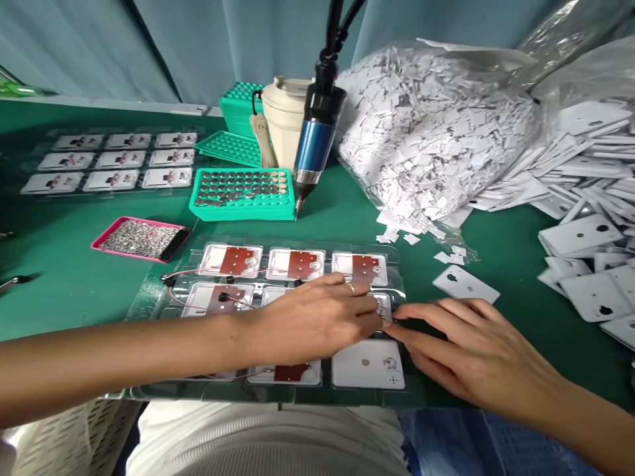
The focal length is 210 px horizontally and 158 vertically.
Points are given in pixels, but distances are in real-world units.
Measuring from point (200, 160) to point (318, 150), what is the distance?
0.875 ft

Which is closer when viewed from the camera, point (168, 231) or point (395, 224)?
point (168, 231)

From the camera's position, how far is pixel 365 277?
0.27 meters

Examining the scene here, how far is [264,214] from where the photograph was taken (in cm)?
27.7

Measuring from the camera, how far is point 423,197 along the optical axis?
31.8 cm

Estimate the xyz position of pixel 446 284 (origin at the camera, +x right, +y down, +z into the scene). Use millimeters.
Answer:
(165, 80, 281)

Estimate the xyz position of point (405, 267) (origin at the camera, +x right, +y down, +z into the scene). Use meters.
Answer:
(0.118, 0.052, 0.290)

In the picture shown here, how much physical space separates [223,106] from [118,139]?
0.679 feet

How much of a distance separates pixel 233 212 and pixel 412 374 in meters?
0.31

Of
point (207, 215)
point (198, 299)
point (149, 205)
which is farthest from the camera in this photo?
point (149, 205)

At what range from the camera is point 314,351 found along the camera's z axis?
156 mm

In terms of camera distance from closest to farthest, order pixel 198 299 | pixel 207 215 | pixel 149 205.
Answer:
pixel 198 299 < pixel 207 215 < pixel 149 205

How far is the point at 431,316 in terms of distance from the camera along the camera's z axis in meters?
0.20

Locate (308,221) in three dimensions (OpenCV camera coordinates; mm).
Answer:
(-14, -33, 315)

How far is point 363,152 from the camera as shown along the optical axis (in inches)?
12.26

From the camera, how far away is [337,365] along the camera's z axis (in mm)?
208

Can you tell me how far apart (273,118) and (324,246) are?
8.86 inches

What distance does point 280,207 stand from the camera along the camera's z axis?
0.911 ft

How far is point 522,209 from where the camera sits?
389 millimetres

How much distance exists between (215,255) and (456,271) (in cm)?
31.7

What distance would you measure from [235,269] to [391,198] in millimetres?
253

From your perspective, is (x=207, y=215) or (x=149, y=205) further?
(x=149, y=205)

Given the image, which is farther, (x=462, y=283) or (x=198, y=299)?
(x=462, y=283)
